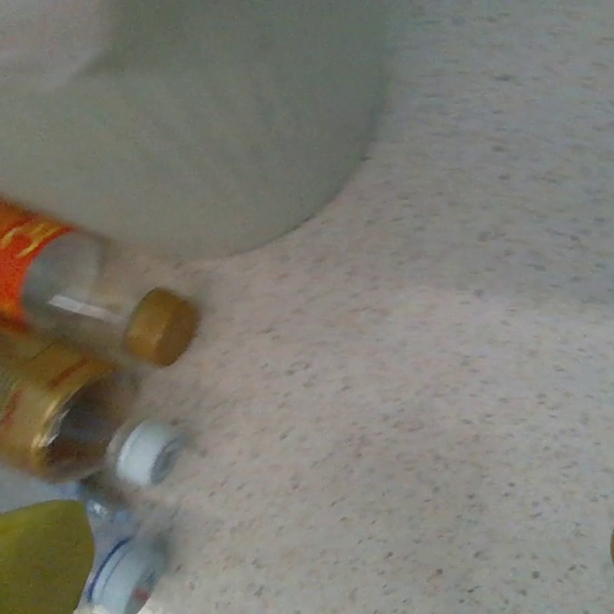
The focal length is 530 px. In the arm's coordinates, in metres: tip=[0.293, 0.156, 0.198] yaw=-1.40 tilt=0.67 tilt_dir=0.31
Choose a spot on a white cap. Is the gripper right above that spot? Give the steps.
White cap: at (153, 445)
Spot straight below the gripper: (390, 465)
Offset right in the image ≈ -0.109 m
Offset up in the image ≈ 0.012 m
Image right, in the arm's axes = (cos(yaw), sin(yaw)) = (cos(-1.40), sin(-1.40)) = (0.170, -0.985)
Image up, in the arm's axes = (-sin(yaw), cos(yaw)) = (0.985, 0.170)
Move = offset right × image right + offset up × image up = -0.109 × (0.170, -0.985) + 0.012 × (0.985, 0.170) = (-0.007, 0.109) m
New position = tip + move = (0.293, 0.156) + (-0.007, 0.109) = (0.286, 0.265) m
Distance to move = √((-0.007)² + 0.109²) = 0.109 m
Lined up (within 0.02 m)? 0.109 ≥ 0.02, so no
